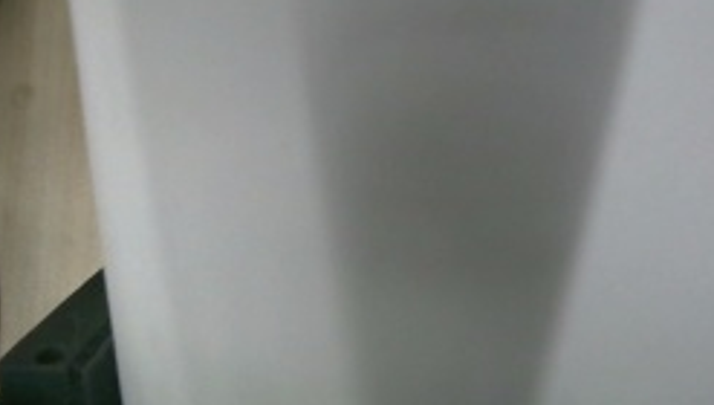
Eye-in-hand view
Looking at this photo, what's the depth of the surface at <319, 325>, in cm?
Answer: Roughly 5.0 centimetres
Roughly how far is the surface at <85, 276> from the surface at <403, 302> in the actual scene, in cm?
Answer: Roughly 12.7 centimetres
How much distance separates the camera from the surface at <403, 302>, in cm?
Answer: Roughly 4.9 centimetres
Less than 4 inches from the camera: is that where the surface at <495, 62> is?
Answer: Yep
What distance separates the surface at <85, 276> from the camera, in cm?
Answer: Roughly 15.5 centimetres
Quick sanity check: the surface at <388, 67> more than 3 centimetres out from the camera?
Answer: Yep
